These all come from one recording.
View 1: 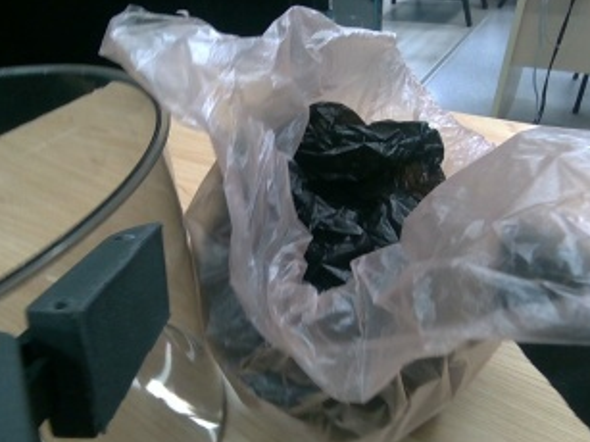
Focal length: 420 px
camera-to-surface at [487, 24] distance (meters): 2.823
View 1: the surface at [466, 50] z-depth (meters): 2.443
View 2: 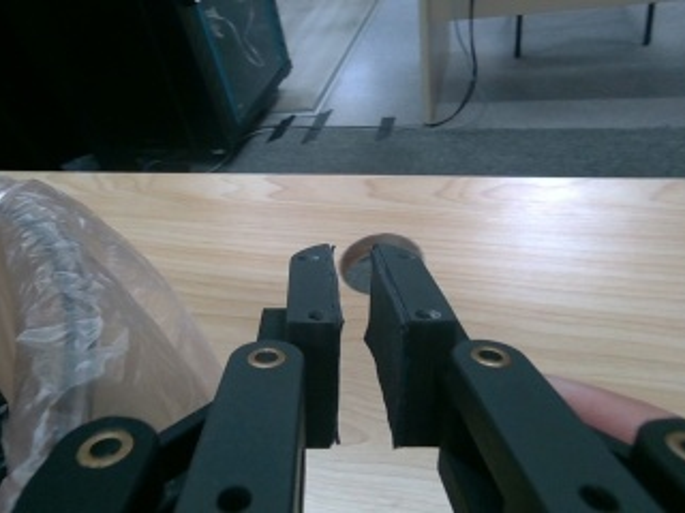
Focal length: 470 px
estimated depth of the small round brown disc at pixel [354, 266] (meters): 0.284
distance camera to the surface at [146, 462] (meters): 0.053
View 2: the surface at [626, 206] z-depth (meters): 0.283
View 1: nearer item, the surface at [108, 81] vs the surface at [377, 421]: surface at [377, 421]
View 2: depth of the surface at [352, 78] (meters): 1.880
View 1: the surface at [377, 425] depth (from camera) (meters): 0.133
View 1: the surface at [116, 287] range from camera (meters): 0.069
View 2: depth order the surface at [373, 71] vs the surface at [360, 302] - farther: surface at [373, 71]
